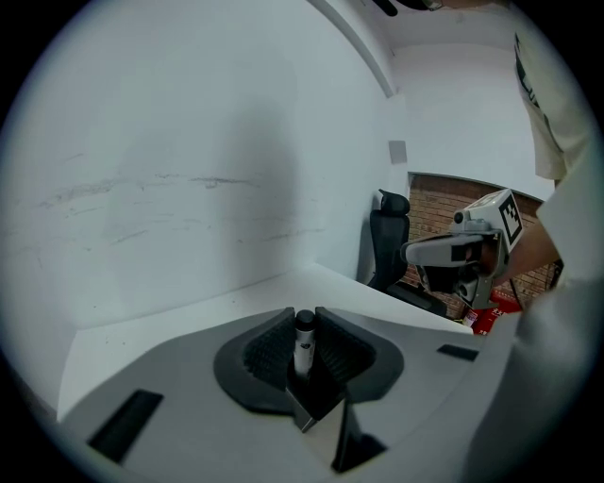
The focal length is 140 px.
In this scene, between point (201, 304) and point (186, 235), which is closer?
point (186, 235)

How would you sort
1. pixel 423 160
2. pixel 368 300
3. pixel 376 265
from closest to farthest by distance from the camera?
pixel 368 300
pixel 376 265
pixel 423 160

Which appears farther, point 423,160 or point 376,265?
point 423,160

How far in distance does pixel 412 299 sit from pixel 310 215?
63.8 centimetres

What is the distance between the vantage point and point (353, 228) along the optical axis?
2.542 ft

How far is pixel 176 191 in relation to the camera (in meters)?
0.22

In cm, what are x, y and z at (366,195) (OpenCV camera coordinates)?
(39.7, -27.0, 81.7)

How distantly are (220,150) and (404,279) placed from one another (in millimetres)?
1792

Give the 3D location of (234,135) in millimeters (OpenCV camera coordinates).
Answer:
(-156, -240, 266)

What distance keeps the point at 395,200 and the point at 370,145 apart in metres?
0.41

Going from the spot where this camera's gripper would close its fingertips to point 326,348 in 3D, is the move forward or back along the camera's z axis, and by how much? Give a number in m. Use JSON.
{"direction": "back", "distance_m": 0.026}

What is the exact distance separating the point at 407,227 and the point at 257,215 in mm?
1153

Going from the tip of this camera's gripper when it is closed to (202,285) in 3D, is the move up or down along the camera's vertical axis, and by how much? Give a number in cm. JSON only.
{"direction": "down", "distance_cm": 5.8}

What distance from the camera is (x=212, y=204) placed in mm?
278

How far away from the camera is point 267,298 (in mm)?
346

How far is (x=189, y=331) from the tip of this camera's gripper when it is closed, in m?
0.28

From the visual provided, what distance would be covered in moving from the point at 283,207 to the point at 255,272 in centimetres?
20.9

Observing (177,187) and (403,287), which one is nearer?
(177,187)

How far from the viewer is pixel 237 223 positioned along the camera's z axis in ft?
1.08

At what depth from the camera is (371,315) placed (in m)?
0.31

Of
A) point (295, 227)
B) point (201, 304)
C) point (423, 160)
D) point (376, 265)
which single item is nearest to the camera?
point (201, 304)

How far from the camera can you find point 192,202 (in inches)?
9.79

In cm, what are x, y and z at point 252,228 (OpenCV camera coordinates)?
(-13.1, -2.8, 36.1)

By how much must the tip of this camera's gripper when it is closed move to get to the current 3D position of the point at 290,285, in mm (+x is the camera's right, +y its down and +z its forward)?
(-45, 86, 306)

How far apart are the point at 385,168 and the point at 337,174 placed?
0.75 meters

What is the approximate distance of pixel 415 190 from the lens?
1.15 metres

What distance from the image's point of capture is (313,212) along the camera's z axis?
0.52 metres
